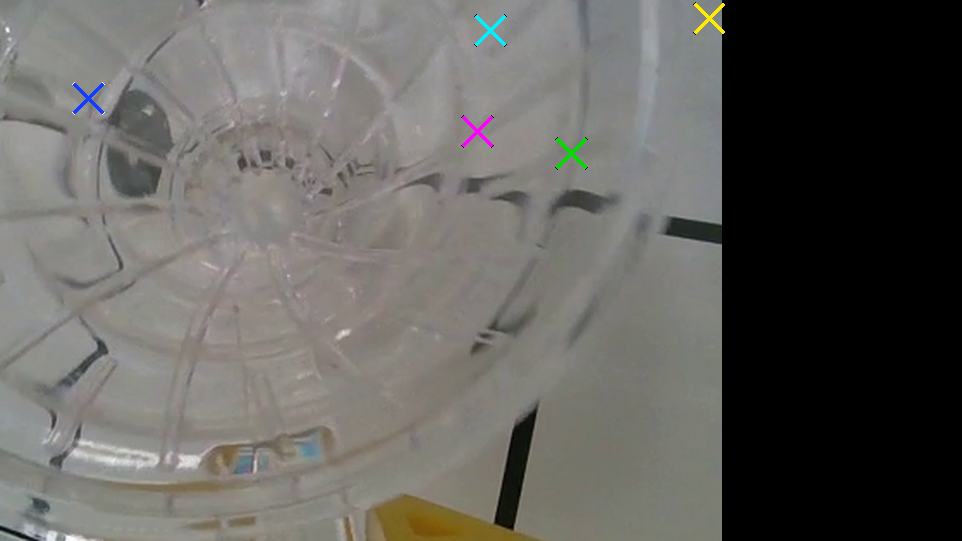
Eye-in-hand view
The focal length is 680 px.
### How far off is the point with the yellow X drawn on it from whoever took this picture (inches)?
5.9

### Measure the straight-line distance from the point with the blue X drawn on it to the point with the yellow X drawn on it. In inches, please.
5.6

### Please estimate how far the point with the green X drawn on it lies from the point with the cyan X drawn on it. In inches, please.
1.4

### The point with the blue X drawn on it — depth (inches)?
6.6

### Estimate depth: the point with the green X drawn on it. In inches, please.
5.9

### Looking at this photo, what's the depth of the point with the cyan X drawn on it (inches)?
6.3

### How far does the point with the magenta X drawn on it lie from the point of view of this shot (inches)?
6.1

